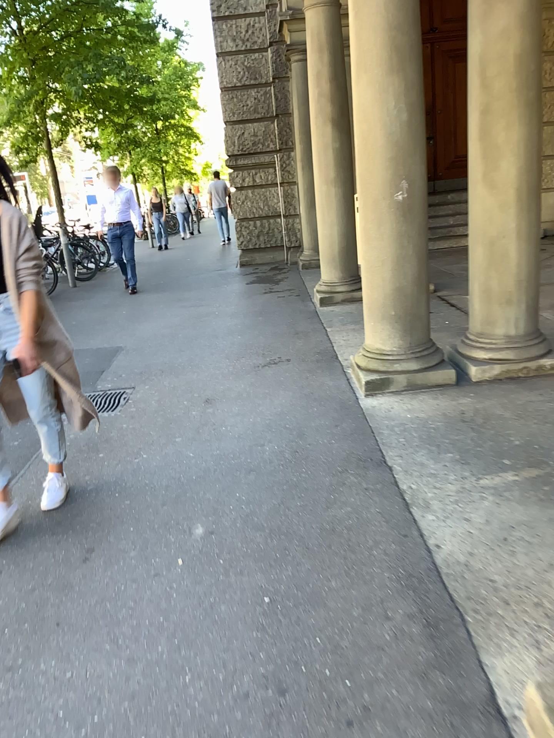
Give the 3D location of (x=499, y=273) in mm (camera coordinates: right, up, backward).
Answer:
(1342, 565, -3750)

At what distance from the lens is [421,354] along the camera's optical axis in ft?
12.8

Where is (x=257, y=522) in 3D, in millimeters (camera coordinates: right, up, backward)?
(-89, -645, -2568)

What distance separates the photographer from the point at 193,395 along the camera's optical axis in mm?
4305

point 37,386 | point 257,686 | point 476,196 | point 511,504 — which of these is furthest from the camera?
point 476,196

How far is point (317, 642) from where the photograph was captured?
1.85 metres

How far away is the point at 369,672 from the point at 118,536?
1266mm

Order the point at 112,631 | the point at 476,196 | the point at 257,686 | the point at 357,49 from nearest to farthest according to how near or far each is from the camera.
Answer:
the point at 257,686
the point at 112,631
the point at 357,49
the point at 476,196

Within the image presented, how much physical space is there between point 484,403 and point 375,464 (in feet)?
2.99

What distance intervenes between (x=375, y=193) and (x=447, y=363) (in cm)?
113

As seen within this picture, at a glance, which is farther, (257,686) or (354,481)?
(354,481)

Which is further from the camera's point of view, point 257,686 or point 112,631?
point 112,631

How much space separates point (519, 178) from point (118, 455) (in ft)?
9.05

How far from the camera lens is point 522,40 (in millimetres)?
3361

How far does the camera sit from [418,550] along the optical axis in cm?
223

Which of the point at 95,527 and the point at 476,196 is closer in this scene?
the point at 95,527

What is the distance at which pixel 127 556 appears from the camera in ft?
7.94

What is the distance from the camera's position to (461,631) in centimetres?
183

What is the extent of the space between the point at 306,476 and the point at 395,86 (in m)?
2.19

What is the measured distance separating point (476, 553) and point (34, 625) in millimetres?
1533

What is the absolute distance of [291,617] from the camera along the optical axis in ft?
6.50

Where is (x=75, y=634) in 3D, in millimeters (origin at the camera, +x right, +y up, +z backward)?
(-662, -872, -2014)

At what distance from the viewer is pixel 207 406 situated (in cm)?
405
